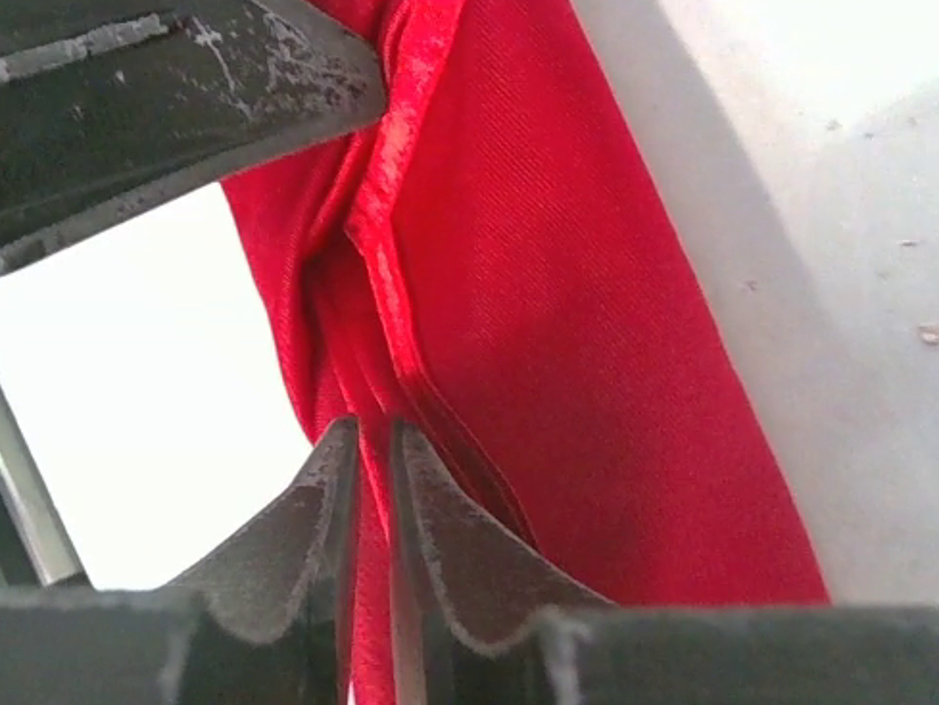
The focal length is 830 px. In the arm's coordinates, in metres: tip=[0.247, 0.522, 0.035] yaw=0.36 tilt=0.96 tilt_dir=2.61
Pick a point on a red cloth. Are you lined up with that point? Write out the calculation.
Red cloth: pixel (473, 271)
Spot straight below the gripper: (433, 413)
Offset right in the image ~ 0.019 m
Offset up in the image ~ 0.030 m
Image right, in the arm's axes = (cos(yaw), sin(yaw)) = (cos(0.36), sin(0.36)) = (0.936, 0.352)
Image up, in the arm's axes = (-sin(yaw), cos(yaw)) = (-0.352, 0.936)
Move = offset right * image right + offset up * image up = 0.019 * (0.936, 0.352) + 0.030 * (-0.352, 0.936) = (0.007, 0.035) m
Goal = tip + move = (0.247, 0.522) + (0.007, 0.035) = (0.254, 0.557) m
Distance to move = sqrt(0.007**2 + 0.035**2) = 0.036 m
Lined up (within 0.02 m)? 0.036 >= 0.02, so no
